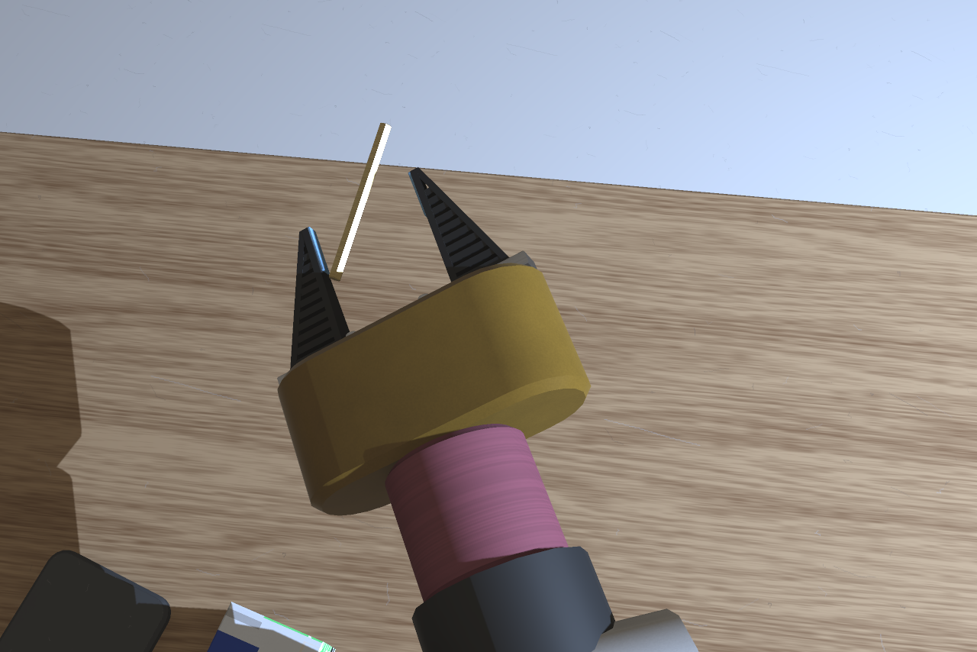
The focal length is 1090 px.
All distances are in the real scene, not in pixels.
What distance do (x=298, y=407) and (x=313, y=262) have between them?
0.241ft

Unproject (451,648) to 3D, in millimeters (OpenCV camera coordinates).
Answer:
(-13, 112, 379)

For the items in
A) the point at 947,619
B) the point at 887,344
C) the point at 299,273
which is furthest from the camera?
the point at 887,344

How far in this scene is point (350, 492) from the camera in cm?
43.0

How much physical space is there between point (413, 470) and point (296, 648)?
15.7 centimetres

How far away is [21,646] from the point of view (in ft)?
1.786

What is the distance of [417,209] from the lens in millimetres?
640

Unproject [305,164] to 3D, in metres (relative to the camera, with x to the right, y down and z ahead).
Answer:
(-0.109, -0.097, 0.652)

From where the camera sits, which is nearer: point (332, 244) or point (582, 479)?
point (582, 479)

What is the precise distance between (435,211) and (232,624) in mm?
221

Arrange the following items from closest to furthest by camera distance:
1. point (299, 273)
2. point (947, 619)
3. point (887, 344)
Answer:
point (299, 273) → point (947, 619) → point (887, 344)

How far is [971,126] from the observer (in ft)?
4.772

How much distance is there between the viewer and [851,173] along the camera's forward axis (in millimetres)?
1430

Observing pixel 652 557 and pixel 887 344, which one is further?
pixel 887 344

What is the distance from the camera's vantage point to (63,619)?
54.9 cm

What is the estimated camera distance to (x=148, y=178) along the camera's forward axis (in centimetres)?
64.9

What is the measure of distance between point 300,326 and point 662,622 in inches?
7.76

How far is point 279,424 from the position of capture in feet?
1.946

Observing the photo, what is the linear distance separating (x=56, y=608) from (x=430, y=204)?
288 millimetres

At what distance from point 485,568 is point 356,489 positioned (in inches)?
2.74

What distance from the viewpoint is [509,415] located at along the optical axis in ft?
1.366

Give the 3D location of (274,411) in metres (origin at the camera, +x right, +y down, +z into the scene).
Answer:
(-0.117, 0.047, 0.596)
